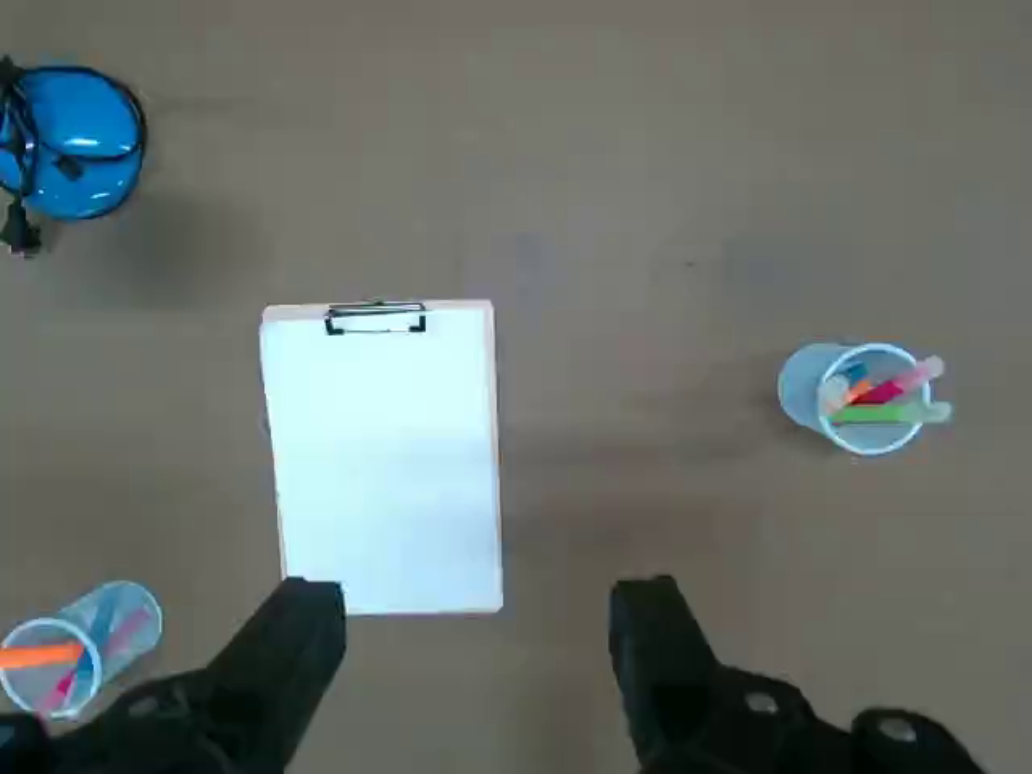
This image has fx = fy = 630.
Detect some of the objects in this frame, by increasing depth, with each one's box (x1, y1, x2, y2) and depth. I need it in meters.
1. pink marker: [853, 356, 945, 405], 0.483 m
2. green marker: [829, 402, 953, 424], 0.498 m
3. blue marker: [842, 361, 868, 387], 0.541 m
4. orange marker: [0, 642, 84, 669], 0.546 m
5. clear plastic cup: [777, 343, 932, 456], 0.547 m
6. blue electrical device: [0, 56, 147, 256], 0.553 m
7. blue marker: [76, 590, 118, 680], 0.567 m
8. clear plastic cup: [0, 580, 163, 719], 0.585 m
9. pink marker: [35, 608, 150, 718], 0.598 m
10. white clipboard: [260, 302, 503, 614], 0.600 m

